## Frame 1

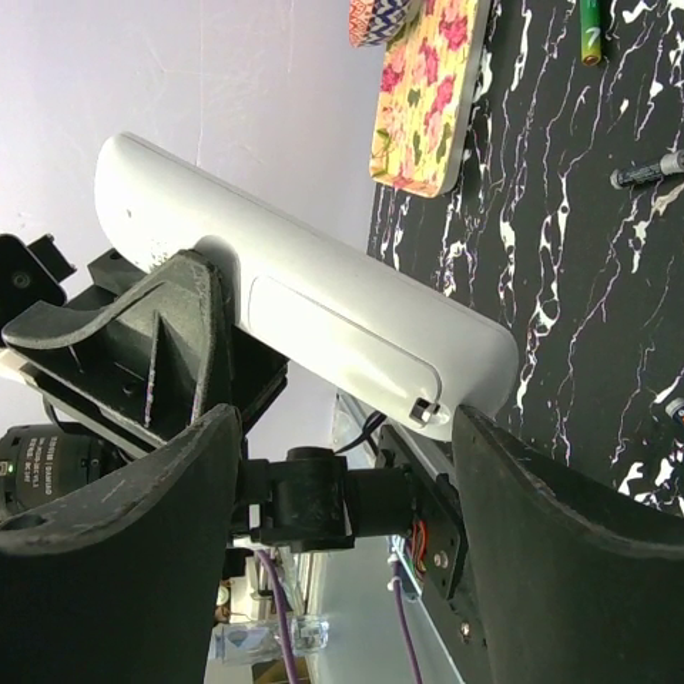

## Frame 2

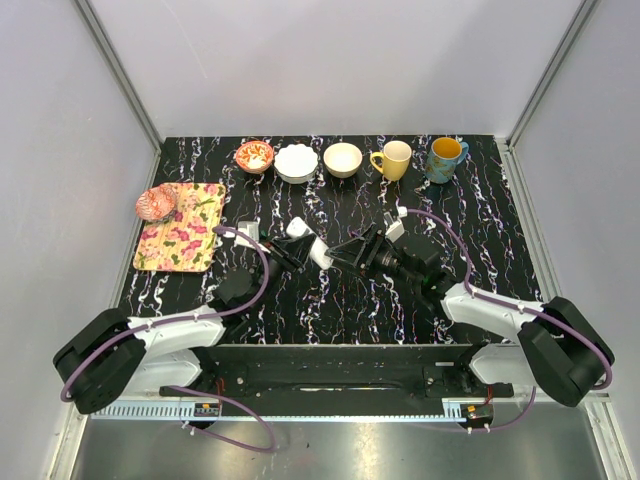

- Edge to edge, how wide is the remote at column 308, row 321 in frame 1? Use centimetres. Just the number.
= 4
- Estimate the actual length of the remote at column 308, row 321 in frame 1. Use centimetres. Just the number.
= 14
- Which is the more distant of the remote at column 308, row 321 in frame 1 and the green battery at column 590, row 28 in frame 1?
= green battery
